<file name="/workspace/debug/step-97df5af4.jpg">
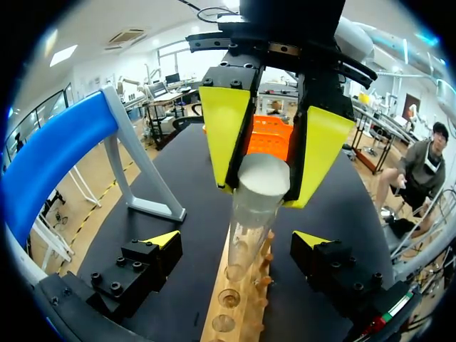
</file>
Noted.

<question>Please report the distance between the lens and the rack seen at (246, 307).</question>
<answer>150 millimetres</answer>
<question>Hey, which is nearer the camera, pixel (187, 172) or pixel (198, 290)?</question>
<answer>Pixel (198, 290)</answer>
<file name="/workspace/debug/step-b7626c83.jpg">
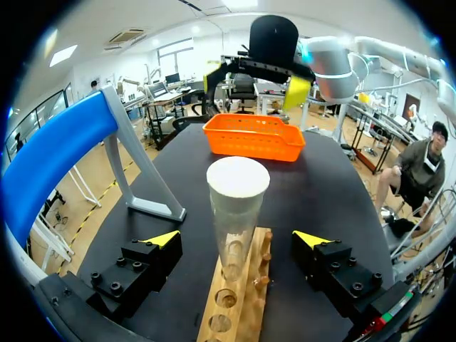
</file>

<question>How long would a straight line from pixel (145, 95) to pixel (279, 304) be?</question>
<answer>2954 millimetres</answer>
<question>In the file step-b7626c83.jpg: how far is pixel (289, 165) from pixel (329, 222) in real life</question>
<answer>201 millimetres</answer>
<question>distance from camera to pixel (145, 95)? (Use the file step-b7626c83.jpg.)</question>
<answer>1997 millimetres</answer>
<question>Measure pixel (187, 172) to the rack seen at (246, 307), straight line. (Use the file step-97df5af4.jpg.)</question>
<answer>348 millimetres</answer>
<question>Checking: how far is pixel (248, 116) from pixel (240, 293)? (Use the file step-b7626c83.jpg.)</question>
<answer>495 millimetres</answer>
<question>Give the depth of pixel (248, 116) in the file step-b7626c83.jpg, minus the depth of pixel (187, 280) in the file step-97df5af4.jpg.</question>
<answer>295 millimetres</answer>
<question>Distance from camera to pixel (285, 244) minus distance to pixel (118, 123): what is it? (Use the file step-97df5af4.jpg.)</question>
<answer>90 millimetres</answer>
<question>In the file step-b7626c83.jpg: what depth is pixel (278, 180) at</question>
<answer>371 millimetres</answer>
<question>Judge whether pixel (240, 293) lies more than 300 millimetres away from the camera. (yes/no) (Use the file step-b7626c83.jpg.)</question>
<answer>No</answer>
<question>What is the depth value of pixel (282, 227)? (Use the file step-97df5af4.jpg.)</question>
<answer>270 millimetres</answer>
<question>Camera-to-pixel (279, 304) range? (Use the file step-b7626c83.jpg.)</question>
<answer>161 millimetres</answer>
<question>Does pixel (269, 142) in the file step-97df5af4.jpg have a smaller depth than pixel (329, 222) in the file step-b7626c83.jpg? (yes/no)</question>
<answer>No</answer>
